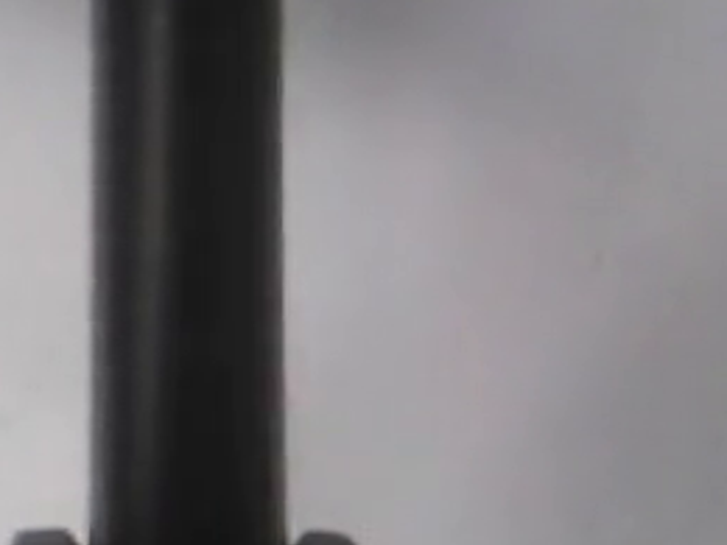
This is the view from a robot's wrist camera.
**Question:** Give me the depth of the black knife handle at column 188, row 300. (Unit: centimetres) Use a full sentence.
**Answer:** The black knife handle at column 188, row 300 sits 10.1 cm from the camera.

**Question:** Is the spot at column 132, row 222 nearer the camera than the spot at column 26, row 191 is?
**Answer:** yes

**Question:** At what distance from the camera does the spot at column 205, row 300 appear, in centimetres? Use a full sentence.
**Answer:** Looking through the camera, the spot at column 205, row 300 is about 10.2 cm away.

**Question:** nearer the camera? the spot at column 152, row 26 or the spot at column 582, row 292
Use a full sentence.
**Answer:** Out of the spot at column 152, row 26 and the spot at column 582, row 292, closest to the camera is the spot at column 152, row 26.

**Question:** Quick sanity check: the spot at column 655, row 434 more than 30 cm out from the camera?
**Answer:** no

**Question:** Depth estimate for the spot at column 501, row 241, please. (Unit: centimetres) Use a full sentence.
**Answer:** In camera coordinates, the spot at column 501, row 241 has a depth of 13.5 cm.

